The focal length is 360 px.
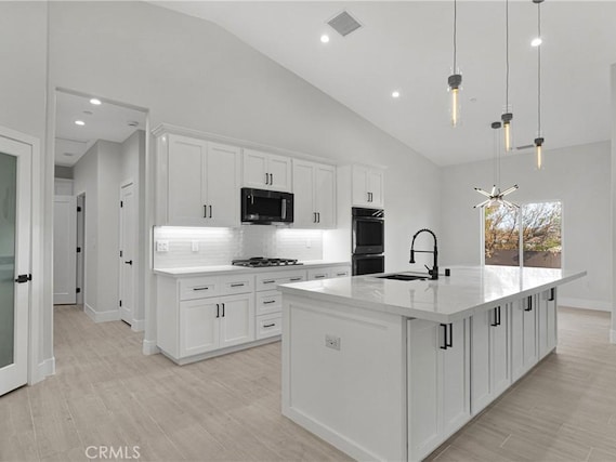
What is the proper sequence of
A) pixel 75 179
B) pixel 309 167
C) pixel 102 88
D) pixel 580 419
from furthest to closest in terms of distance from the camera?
1. pixel 75 179
2. pixel 309 167
3. pixel 102 88
4. pixel 580 419

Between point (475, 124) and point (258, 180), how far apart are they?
392cm

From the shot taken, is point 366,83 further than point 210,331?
Yes

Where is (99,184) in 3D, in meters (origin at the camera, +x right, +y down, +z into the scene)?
(-3.21, -0.72, 5.52)

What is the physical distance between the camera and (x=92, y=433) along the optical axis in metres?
2.29

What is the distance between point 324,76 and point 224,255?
9.85ft

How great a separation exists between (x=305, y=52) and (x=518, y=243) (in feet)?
17.9

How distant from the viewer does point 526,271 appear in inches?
148

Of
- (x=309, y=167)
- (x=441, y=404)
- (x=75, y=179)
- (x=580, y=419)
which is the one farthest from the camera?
(x=75, y=179)

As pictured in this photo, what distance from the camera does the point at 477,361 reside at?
2.36 m

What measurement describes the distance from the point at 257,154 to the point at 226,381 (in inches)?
103

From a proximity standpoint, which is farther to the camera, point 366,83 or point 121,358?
point 366,83

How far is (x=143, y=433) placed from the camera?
2283 mm

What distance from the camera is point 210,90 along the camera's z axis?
4.45m

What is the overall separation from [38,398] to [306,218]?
3342 millimetres

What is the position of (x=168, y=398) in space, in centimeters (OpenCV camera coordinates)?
(-108, 130, 278)

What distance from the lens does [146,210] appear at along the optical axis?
392 centimetres

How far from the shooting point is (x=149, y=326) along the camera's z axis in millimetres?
3949

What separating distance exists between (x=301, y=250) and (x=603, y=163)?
209 inches

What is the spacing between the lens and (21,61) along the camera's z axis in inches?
118

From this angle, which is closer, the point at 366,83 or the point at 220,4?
the point at 220,4

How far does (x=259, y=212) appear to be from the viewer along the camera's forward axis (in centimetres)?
439

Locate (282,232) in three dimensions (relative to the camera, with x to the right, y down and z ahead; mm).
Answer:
(-370, 15, 5110)
